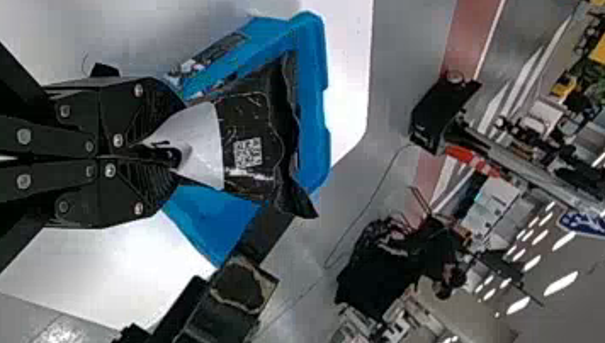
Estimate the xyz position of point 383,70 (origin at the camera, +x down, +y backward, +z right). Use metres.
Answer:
(-0.664, -2.389, 0.528)

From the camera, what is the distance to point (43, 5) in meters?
0.262

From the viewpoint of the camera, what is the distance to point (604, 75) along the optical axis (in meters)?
8.069

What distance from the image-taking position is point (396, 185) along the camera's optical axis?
443.0cm

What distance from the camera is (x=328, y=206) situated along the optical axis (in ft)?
10.395

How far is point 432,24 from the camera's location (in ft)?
8.260

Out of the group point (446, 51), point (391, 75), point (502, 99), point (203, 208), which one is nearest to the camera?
point (203, 208)

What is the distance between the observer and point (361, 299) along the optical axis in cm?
461.9

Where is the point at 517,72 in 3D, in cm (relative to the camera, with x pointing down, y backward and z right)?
(-142.1, -518.5, 306.4)

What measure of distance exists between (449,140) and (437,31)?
99.1cm

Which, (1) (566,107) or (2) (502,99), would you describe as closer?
(2) (502,99)

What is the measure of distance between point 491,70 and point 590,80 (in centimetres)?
597.5

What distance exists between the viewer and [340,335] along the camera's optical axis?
21.632ft

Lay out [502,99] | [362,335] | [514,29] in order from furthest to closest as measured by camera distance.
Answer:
[362,335] → [502,99] → [514,29]

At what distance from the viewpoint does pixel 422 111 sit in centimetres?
314.1

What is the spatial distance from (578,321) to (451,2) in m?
4.454

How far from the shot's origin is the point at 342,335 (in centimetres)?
654.8

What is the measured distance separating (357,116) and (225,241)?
1.208 feet

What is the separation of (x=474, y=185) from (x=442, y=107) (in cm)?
571.7

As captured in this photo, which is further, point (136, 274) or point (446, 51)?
point (446, 51)

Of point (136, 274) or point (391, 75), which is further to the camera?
point (391, 75)

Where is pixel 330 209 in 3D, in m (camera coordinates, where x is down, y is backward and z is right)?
(0.332, -3.230, 0.243)

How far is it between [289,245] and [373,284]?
1868mm
